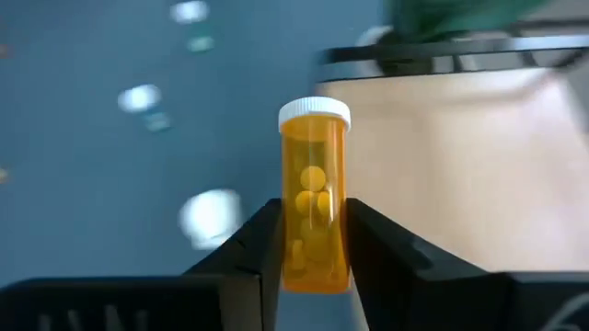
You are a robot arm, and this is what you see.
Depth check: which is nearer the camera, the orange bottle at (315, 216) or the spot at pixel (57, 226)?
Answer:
The nearer one is the orange bottle at (315, 216).
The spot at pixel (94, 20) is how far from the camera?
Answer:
I'd estimate 0.410m.
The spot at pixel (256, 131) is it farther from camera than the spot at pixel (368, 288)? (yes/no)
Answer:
Yes
